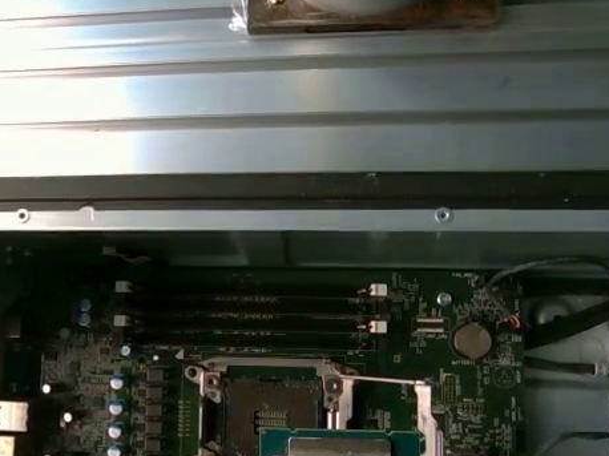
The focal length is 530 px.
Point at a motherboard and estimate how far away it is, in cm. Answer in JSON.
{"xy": [169, 364], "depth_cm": 31.6}
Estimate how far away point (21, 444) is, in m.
0.303
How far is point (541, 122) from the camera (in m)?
0.311
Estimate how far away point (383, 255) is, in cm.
27.1
